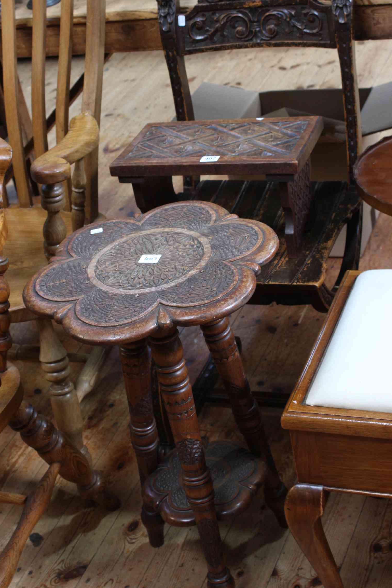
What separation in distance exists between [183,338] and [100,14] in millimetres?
967

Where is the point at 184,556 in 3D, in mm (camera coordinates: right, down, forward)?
(-25, 572, 1583)

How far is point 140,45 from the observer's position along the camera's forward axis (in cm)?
215

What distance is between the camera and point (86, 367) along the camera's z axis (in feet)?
6.29

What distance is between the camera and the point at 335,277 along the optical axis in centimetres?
238

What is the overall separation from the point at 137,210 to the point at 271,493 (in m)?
1.56

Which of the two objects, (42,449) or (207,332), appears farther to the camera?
(42,449)

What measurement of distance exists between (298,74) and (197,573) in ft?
10.4

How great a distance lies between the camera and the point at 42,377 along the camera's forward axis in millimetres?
2185

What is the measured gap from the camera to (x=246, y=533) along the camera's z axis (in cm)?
160

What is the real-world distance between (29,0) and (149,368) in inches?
56.6

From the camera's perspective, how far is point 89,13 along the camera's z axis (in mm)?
1839

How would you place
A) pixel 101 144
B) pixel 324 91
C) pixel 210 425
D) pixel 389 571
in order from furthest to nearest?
pixel 101 144, pixel 324 91, pixel 210 425, pixel 389 571

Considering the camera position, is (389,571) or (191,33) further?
(191,33)

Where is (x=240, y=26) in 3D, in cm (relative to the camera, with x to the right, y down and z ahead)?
(12, -71, 189)

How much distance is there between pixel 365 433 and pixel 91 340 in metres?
0.43

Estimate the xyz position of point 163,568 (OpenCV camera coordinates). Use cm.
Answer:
(-7, 59, 156)

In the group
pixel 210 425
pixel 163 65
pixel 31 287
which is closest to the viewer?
pixel 31 287

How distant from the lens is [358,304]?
1.27 meters

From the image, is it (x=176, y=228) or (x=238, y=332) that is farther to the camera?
(x=238, y=332)

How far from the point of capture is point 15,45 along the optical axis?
1.90 metres

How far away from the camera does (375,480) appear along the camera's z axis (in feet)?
3.69

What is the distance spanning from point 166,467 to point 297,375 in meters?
0.57
